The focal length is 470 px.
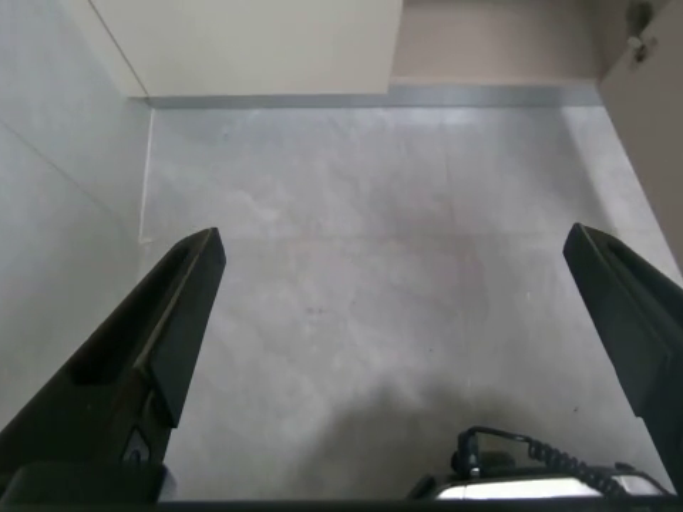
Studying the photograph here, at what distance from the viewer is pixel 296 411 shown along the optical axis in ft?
2.419

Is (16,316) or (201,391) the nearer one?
(16,316)

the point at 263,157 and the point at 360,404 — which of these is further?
the point at 263,157

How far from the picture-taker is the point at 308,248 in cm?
81.9

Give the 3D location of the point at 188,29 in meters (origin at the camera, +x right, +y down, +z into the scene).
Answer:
(-0.206, -0.307, 0.640)

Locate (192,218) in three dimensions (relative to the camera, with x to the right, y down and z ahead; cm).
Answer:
(-25.7, -6.6, 82.4)

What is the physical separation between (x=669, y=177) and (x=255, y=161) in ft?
2.223

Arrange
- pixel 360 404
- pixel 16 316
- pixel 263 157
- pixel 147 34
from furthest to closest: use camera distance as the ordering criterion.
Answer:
pixel 263 157, pixel 360 404, pixel 147 34, pixel 16 316

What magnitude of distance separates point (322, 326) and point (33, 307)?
0.404 metres

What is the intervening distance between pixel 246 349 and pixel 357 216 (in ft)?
0.978

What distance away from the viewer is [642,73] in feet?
2.253

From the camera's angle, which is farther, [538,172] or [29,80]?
[538,172]

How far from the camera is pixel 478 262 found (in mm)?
821

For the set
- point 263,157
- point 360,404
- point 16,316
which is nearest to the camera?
point 16,316

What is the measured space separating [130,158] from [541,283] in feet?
2.412

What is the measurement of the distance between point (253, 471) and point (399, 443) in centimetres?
22.7

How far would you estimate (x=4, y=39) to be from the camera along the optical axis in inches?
19.37

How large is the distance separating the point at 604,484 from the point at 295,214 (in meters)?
0.602

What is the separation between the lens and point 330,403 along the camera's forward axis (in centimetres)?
74.3

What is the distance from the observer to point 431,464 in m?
0.715

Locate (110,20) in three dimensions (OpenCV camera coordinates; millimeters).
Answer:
(-299, -306, 618)

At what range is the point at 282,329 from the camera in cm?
77.6

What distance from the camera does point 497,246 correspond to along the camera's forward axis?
32.71 inches
